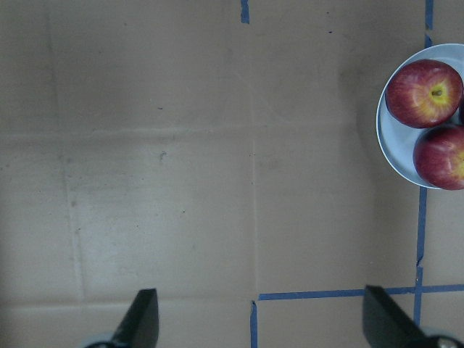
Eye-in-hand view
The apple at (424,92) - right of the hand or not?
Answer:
Yes.
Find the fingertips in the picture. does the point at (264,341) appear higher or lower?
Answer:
Lower.
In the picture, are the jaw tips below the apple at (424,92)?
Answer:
Yes.
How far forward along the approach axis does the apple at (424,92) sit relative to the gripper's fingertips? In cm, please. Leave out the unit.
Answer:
22.5
